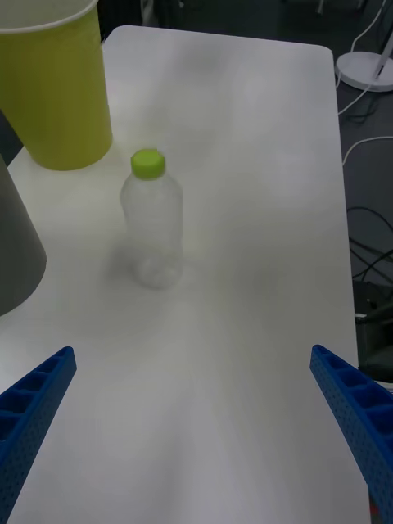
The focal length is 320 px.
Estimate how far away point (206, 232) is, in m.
0.505
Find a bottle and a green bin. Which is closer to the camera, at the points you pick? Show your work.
Bottle: pixel (152, 222), depth ≈ 32.8 cm
Green bin: pixel (57, 86), depth ≈ 44.7 cm
Depths: 32.8 < 44.7
Closer: bottle
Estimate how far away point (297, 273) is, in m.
0.467
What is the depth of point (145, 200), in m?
0.310
